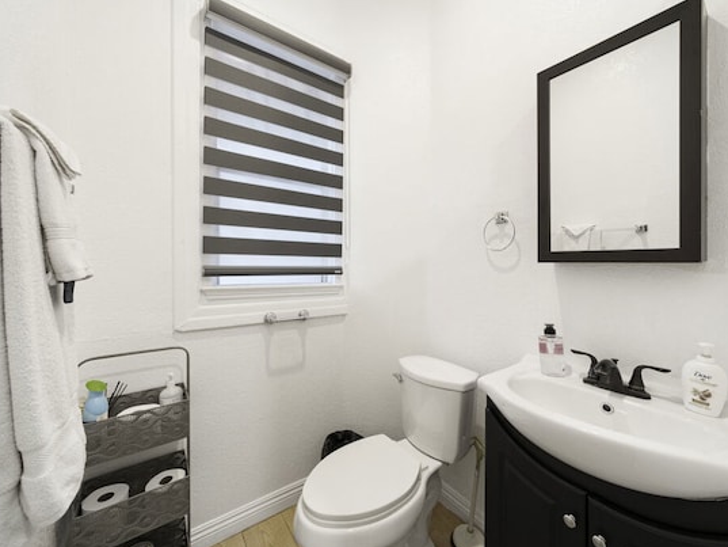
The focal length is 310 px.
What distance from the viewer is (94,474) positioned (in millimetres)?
1086

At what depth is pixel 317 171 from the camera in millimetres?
1556

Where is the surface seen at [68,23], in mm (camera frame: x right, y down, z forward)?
(-937, -796, 1032)

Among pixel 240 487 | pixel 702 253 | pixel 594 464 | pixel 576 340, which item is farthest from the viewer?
pixel 240 487

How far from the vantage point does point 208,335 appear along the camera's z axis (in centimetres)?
129

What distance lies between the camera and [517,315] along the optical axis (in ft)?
3.91

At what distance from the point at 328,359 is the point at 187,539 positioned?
0.81 m

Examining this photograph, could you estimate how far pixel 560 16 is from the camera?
1.05 m

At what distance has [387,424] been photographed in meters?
1.65

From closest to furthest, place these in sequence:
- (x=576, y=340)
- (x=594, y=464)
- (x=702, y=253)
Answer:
(x=594, y=464) → (x=702, y=253) → (x=576, y=340)

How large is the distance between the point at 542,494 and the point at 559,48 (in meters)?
1.39

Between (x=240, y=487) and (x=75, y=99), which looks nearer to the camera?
(x=75, y=99)

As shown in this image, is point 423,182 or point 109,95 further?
point 423,182

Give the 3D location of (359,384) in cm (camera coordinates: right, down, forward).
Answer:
(-1, 58, 167)

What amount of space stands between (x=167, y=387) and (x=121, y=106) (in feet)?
3.25

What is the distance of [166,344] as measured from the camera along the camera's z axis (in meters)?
1.22

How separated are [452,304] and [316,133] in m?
1.06

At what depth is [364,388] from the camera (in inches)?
65.6

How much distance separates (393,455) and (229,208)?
118 cm

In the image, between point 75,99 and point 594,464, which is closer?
point 594,464

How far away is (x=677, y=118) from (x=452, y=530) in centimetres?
167

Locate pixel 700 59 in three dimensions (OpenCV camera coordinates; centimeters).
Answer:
(84, -54, 73)

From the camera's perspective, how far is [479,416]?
1340 millimetres
